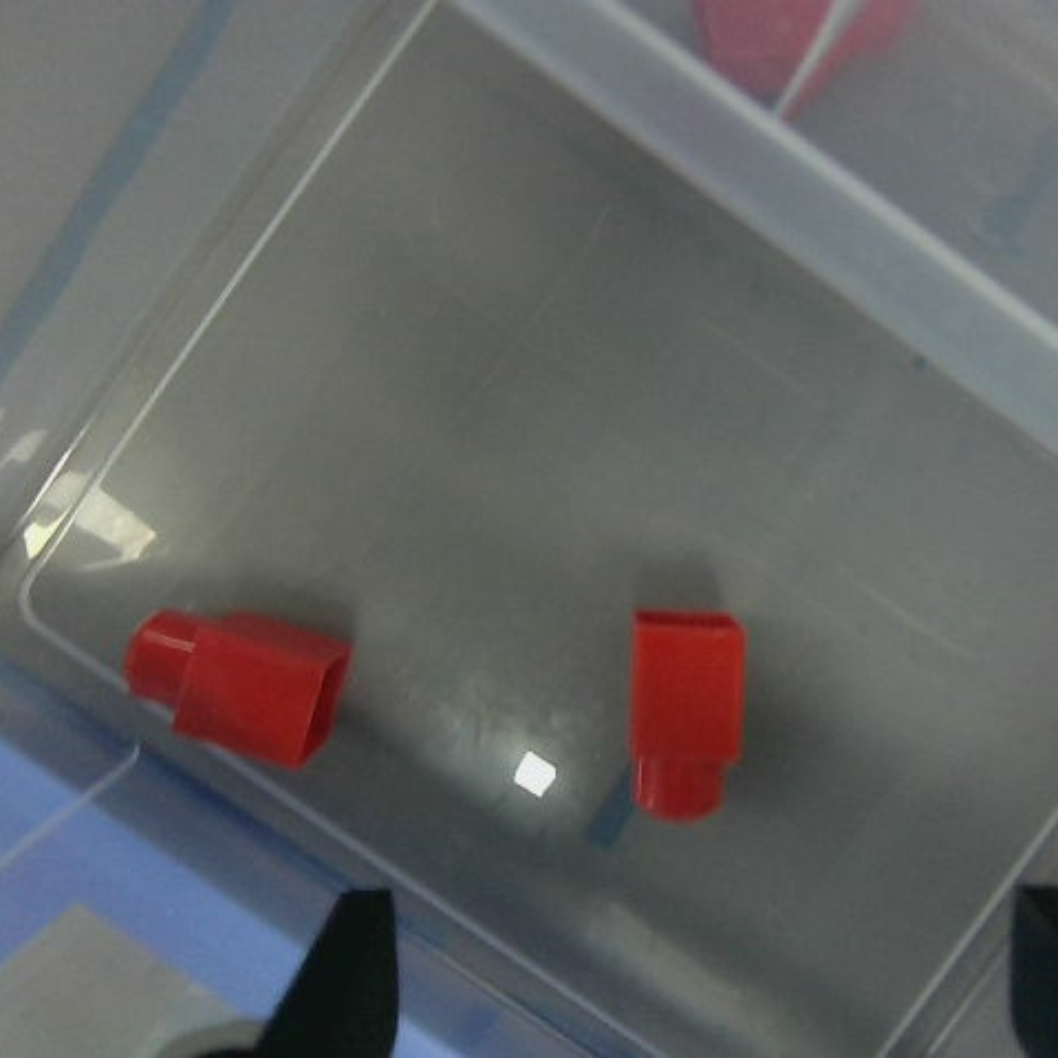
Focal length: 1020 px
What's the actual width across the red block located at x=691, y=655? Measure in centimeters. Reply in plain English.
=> The physical width of the red block located at x=691, y=655 comes out to 3.0 cm.
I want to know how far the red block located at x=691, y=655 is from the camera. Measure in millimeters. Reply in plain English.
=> The distance between the lens and the red block located at x=691, y=655 is 287 mm.
